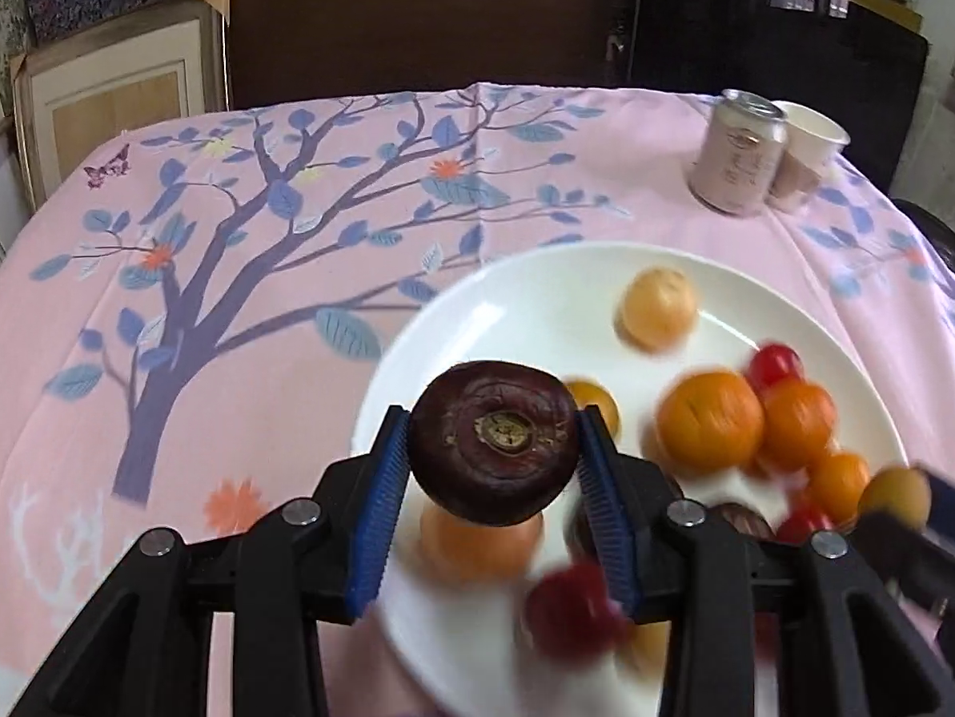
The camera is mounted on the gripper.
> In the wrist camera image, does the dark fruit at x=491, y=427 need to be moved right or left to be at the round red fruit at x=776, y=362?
right
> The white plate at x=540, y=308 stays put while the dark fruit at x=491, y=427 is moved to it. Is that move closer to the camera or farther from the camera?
farther
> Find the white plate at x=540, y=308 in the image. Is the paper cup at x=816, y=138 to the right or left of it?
right
